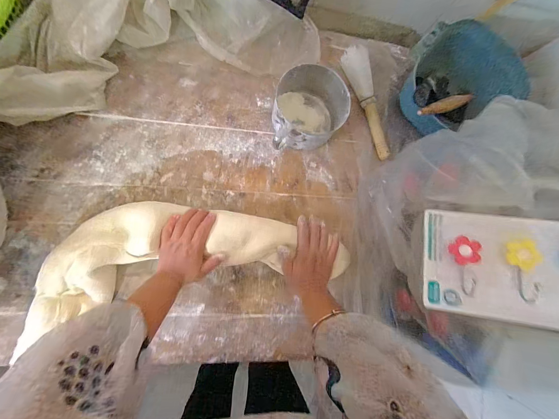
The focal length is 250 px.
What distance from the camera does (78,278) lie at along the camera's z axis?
1.429 feet

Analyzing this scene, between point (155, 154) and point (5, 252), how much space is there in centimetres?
32.4

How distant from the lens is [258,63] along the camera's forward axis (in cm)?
57.0

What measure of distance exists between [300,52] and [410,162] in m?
0.362

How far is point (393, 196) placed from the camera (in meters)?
0.451

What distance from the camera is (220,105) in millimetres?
547

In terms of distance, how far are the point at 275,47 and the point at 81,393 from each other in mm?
655

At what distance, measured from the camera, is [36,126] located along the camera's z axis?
48.6cm

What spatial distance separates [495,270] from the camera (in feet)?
1.105

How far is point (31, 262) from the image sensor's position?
0.483 metres

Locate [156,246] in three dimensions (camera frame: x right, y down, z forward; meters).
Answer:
(-0.227, 0.069, 0.470)

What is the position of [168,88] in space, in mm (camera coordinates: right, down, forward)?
(-234, -256, 534)

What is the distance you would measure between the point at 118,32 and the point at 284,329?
2.192 feet

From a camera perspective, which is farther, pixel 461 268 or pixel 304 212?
pixel 304 212

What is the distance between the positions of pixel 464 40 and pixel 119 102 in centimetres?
82.6

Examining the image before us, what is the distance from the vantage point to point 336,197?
0.577 meters

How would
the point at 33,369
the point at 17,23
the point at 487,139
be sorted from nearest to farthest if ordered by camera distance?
the point at 33,369 < the point at 487,139 < the point at 17,23

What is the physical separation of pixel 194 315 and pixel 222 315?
0.181 ft

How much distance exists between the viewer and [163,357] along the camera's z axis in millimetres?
496

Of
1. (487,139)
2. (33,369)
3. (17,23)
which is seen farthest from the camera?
(17,23)

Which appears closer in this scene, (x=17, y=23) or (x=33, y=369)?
(x=33, y=369)

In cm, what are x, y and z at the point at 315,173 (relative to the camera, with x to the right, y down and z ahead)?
(8.2, -8.1, 56.7)
